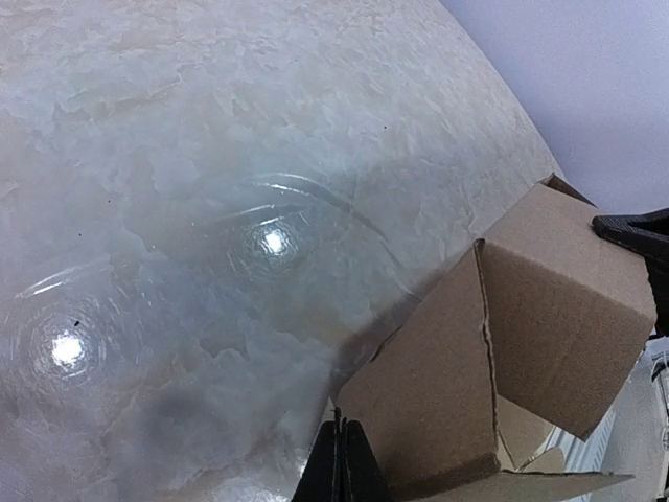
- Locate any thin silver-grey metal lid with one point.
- I can't spot any thin silver-grey metal lid.
- From where this photo was taken, how far away is the standing cardboard panel at <439, 378>? Report lengths in cm. Answer in a sentence.
- In this image, the depth of the standing cardboard panel at <439, 378> is roughly 9.4 cm.
